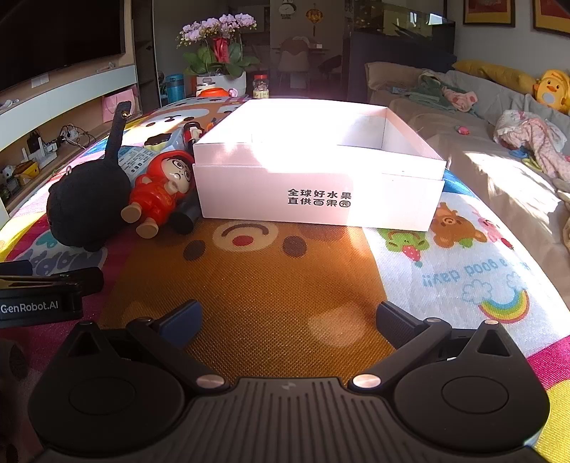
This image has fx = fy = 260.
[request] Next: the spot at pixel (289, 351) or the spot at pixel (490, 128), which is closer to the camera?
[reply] The spot at pixel (289, 351)
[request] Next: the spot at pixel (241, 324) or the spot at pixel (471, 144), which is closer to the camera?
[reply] The spot at pixel (241, 324)
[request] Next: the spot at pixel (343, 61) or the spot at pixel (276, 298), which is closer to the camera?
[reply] The spot at pixel (276, 298)
